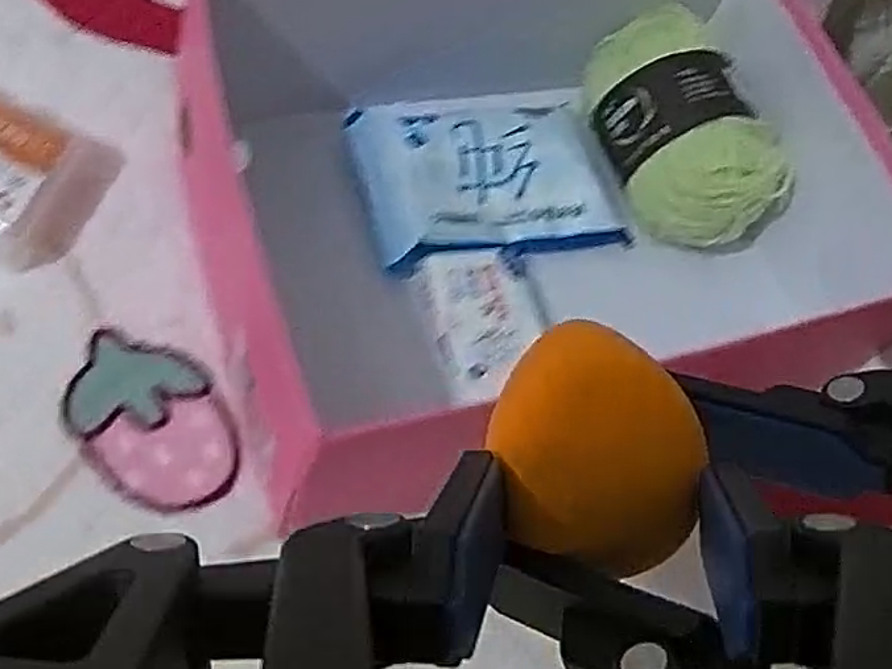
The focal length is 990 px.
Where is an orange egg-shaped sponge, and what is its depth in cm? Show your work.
Position in the image: (602, 450)
Opposite edges: (564, 553), (633, 345)
Apparent span = sqrt((633 - 564)**2 + (553 - 345)**2) = 219 px
True span ~ 3.5 cm
Distance = focal length * true span / apparent span = 990 * 3.5 / 219 = 15.8 cm
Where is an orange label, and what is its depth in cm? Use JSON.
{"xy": [16, 135], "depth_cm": 35.3}
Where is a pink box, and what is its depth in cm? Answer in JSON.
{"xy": [294, 40], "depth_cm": 41.0}
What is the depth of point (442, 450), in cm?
30.9
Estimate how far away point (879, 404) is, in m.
0.169
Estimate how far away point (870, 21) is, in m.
0.898
